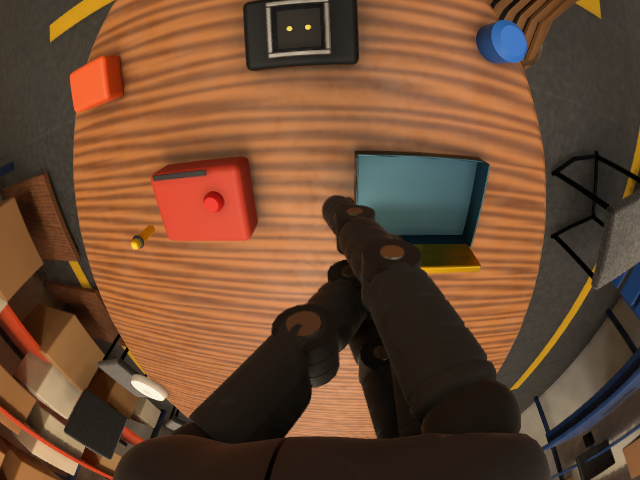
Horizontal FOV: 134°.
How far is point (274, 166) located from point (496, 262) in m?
0.412

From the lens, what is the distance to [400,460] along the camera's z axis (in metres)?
0.027

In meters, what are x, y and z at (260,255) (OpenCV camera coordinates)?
(-0.098, 0.025, 0.443)

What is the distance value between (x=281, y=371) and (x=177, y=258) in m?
0.466

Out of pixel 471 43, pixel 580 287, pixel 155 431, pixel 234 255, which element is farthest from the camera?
pixel 155 431

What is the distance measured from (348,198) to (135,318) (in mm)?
701

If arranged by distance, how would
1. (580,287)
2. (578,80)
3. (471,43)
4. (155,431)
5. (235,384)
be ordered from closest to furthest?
(235,384)
(471,43)
(578,80)
(580,287)
(155,431)

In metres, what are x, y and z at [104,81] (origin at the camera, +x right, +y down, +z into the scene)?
(-0.301, -0.222, 0.253)

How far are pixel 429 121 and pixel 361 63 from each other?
11.4cm

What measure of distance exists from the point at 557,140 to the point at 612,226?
0.547 metres

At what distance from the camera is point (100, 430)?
1192mm

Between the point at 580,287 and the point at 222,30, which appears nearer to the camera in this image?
the point at 222,30

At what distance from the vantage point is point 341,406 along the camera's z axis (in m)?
0.737

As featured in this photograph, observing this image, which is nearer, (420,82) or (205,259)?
(420,82)

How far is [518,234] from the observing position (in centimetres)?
39.2

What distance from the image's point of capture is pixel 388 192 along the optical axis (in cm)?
36.8

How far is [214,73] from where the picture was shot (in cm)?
29.4

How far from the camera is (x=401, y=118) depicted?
1.038ft

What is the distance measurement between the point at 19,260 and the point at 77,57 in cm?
128.6

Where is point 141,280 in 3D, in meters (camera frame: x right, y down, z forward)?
(-0.384, 0.087, 0.500)

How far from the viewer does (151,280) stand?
0.496m

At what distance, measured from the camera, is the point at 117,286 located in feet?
1.707

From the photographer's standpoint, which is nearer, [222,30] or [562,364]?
[222,30]
